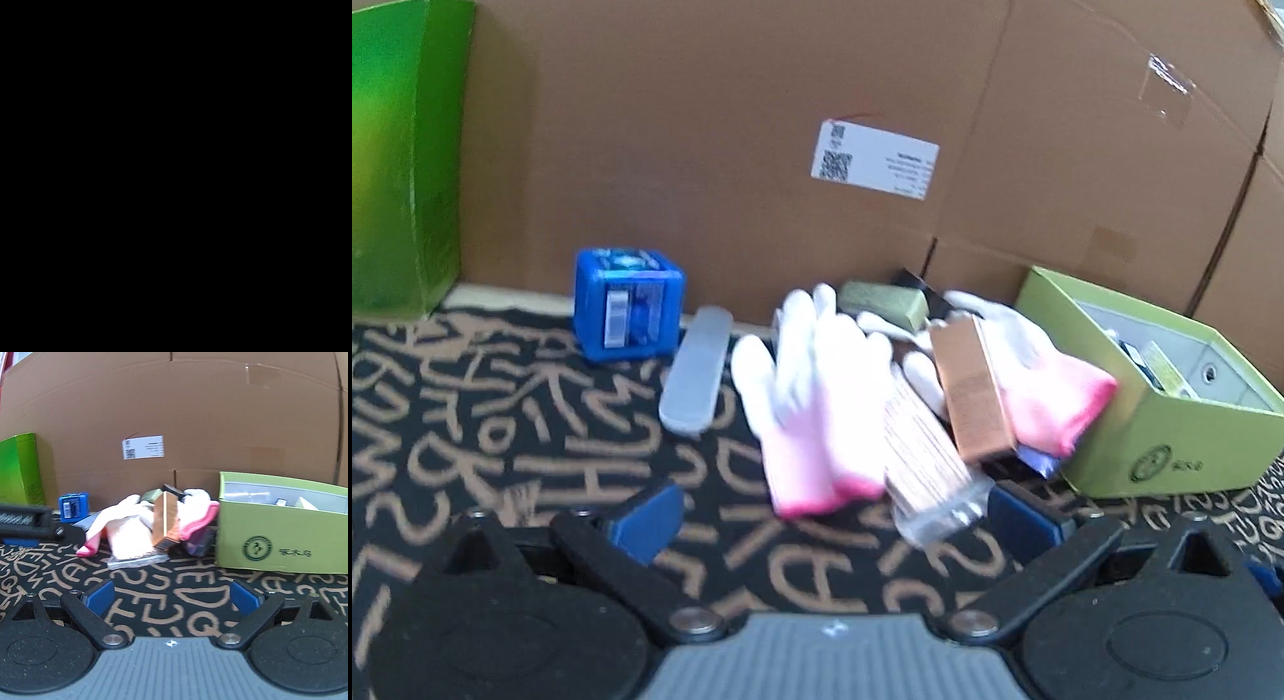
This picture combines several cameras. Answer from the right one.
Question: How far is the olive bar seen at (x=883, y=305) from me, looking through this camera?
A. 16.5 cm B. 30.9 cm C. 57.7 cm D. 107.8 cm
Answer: B.

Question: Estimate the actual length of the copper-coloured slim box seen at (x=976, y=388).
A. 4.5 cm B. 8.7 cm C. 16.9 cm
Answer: B.

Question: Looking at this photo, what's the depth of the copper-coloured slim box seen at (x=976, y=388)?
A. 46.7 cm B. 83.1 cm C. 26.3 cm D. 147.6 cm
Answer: C.

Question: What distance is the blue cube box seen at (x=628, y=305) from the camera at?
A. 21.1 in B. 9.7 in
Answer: B.

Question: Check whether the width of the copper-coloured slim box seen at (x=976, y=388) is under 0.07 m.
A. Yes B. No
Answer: A.

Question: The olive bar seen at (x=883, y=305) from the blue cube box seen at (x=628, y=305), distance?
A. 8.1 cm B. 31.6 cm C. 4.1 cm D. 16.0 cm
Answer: D.

